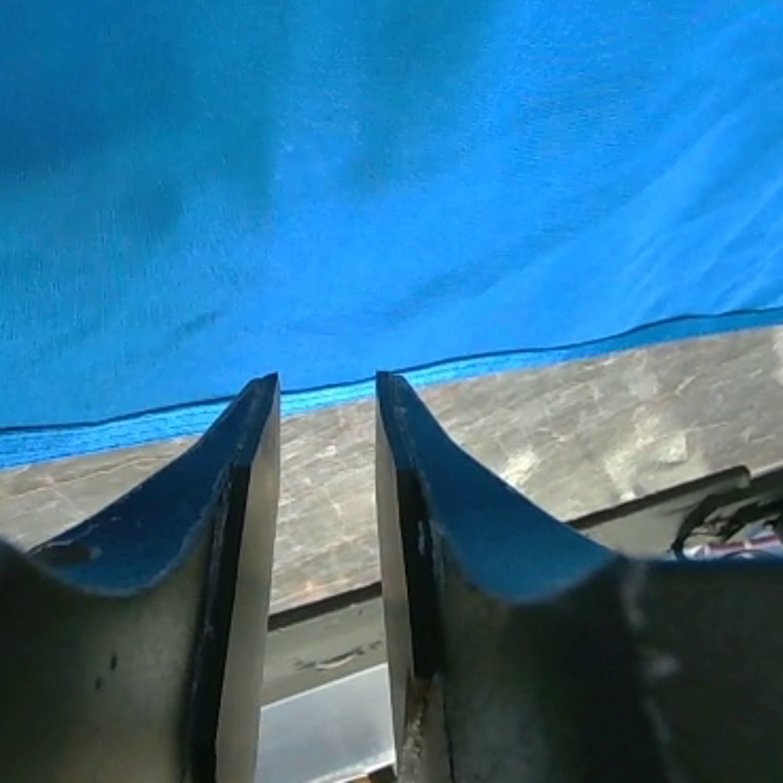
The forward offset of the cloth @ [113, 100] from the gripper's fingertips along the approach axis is 1.1 in.
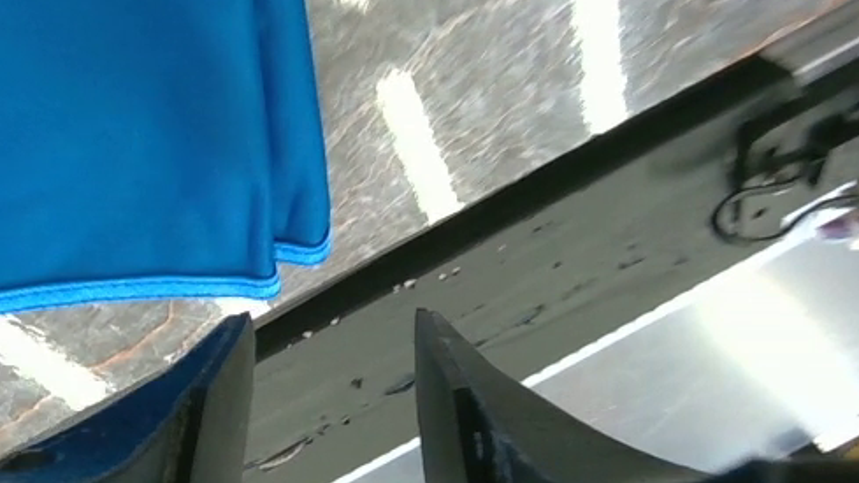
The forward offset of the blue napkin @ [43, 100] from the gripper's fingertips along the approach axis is 2.0 in.
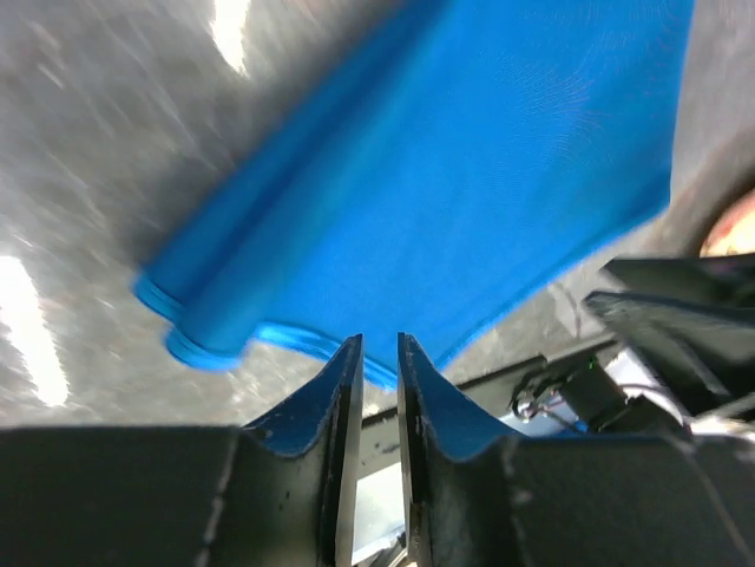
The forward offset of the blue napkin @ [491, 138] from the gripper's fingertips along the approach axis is 4.2 in.
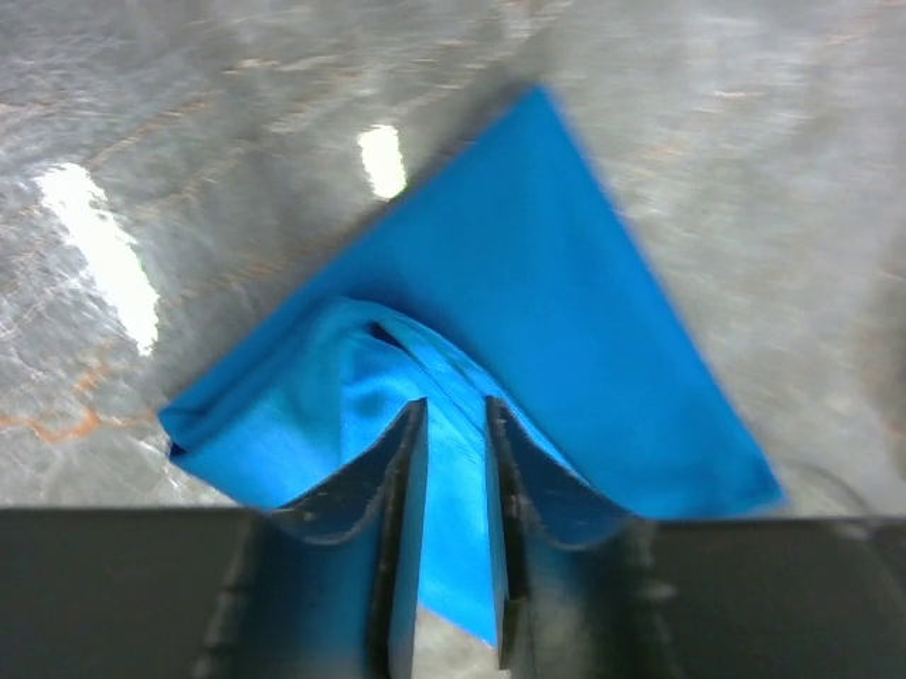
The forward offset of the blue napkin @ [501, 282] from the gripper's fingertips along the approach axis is 2.3 in.
